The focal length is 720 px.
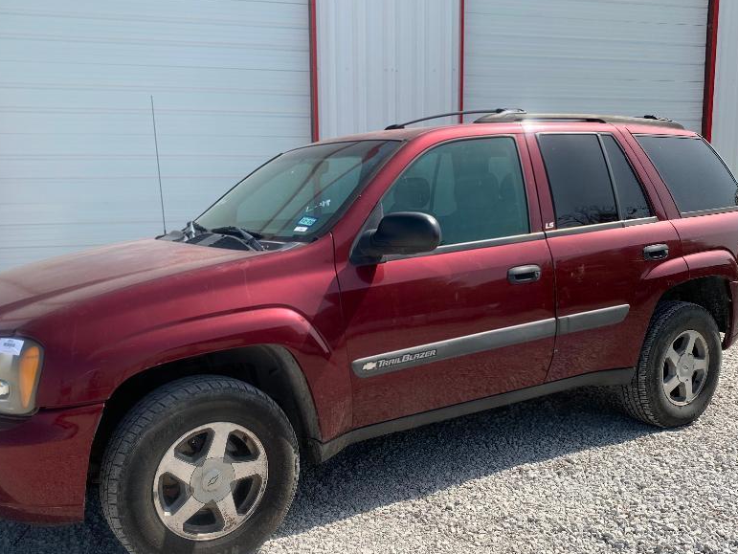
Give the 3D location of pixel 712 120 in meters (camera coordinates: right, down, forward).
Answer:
(4.42, -2.01, 9.32)

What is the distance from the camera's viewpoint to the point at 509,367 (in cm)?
355

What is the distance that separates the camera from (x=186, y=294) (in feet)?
8.95

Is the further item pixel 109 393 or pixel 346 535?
pixel 346 535

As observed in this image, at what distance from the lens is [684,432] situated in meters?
4.17

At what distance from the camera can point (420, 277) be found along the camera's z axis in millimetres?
3201

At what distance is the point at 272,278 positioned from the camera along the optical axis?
2.90 m

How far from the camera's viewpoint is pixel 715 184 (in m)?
4.50

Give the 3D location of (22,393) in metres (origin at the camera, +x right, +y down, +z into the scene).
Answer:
(-1.21, 0.41, 2.49)

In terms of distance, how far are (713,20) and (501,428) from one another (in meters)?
7.31

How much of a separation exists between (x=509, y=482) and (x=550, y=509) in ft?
1.05

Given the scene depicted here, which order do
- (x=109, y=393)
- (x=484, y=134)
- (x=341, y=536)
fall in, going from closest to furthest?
(x=109, y=393), (x=341, y=536), (x=484, y=134)

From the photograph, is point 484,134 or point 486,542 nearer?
point 486,542

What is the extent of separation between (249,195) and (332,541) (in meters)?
1.86

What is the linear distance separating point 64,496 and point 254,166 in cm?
534

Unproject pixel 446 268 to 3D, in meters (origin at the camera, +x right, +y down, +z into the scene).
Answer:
(0.35, -0.04, 3.28)

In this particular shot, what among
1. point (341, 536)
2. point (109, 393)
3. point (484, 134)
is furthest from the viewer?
point (484, 134)

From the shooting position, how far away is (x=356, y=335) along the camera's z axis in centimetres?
304

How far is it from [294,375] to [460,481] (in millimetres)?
1167

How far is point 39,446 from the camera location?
2.47m

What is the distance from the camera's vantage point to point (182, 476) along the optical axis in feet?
8.84

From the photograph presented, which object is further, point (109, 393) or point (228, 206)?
point (228, 206)

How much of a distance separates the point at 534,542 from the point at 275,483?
1103 mm
